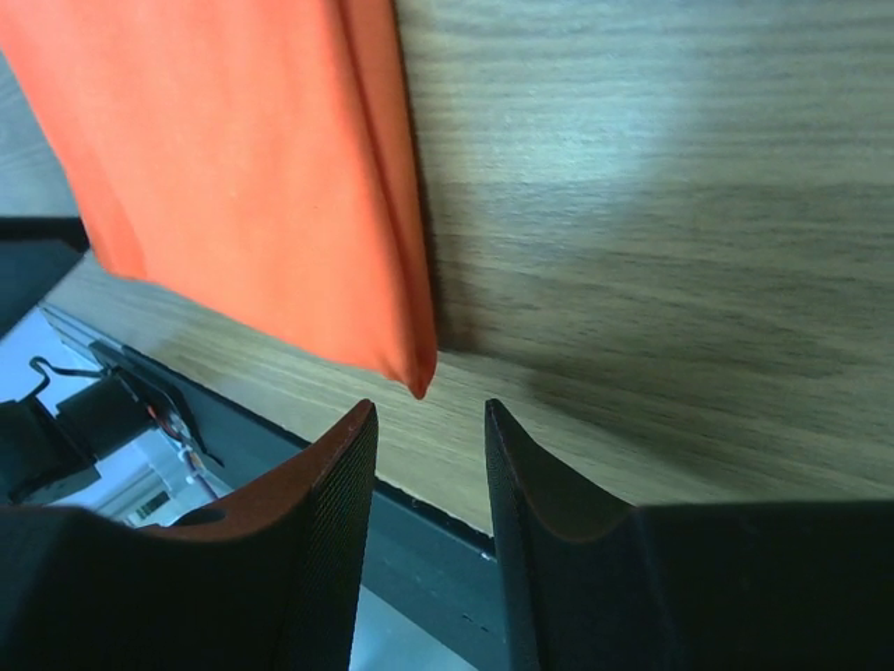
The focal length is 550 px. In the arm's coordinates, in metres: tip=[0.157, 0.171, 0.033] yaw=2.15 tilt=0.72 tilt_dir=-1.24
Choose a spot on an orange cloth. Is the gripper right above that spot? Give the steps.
Orange cloth: at (228, 136)
Going straight down, the gripper lands at: (476, 369)
Offset right in the image ≈ -0.072 m
Offset up in the image ≈ 0.058 m
Image right, in the arm's axes = (cos(yaw), sin(yaw)) = (cos(2.15), sin(2.15)) = (-0.547, 0.837)
Image up, in the arm's axes = (-sin(yaw), cos(yaw)) = (-0.837, -0.547)
Move = offset right × image right + offset up × image up = -0.072 × (-0.547, 0.837) + 0.058 × (-0.837, -0.547) = (-0.009, -0.092) m
New position = tip + move = (0.157, 0.171) + (-0.009, -0.092) = (0.148, 0.079) m
Length of the move = √((-0.009)² + (-0.092)²) = 0.092 m
Lined up (within 0.02 m)? 0.092 ≥ 0.02, so no
